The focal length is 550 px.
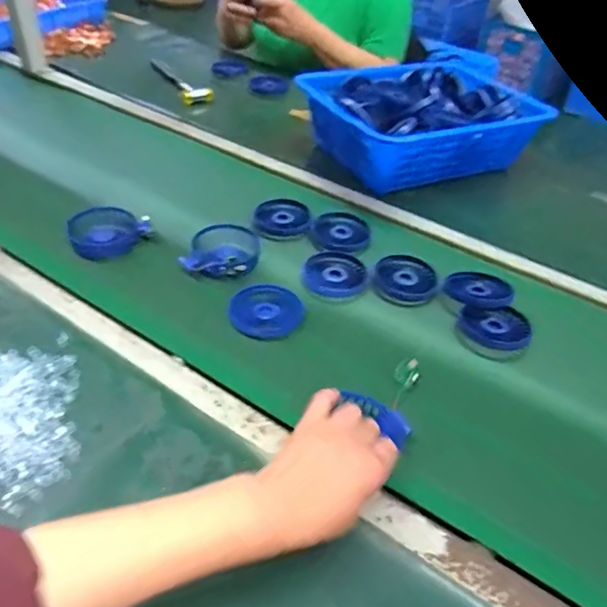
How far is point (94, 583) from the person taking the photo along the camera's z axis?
329mm

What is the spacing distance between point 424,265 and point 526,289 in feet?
0.440

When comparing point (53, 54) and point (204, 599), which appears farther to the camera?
point (53, 54)

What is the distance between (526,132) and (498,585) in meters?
0.729

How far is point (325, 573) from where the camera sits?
0.431 metres

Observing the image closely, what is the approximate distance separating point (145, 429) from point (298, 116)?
2.547ft

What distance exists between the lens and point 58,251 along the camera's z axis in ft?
2.892

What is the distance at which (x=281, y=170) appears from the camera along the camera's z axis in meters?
0.937

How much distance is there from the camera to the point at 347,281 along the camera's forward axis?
72.7 cm

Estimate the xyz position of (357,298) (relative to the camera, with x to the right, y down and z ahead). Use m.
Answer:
(0.069, -0.006, 0.710)

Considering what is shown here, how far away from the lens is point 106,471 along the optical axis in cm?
49.6

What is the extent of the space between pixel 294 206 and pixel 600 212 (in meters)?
0.531

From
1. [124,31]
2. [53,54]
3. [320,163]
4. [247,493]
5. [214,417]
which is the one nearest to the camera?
[247,493]

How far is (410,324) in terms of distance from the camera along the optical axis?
69.0 centimetres

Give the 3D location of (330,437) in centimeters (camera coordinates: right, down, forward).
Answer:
(2.0, 10.0, 41.2)

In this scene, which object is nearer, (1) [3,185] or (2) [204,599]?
(2) [204,599]

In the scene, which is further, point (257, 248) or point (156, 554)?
point (257, 248)

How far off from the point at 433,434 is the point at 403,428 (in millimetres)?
75

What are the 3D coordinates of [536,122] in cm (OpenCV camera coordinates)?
(38.3, -29.7, 90.8)

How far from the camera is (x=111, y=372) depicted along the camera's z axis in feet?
1.868

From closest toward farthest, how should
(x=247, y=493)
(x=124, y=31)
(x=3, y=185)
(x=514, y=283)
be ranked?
(x=247, y=493)
(x=514, y=283)
(x=3, y=185)
(x=124, y=31)

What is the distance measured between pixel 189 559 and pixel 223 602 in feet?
0.311

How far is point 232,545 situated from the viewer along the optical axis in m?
0.362
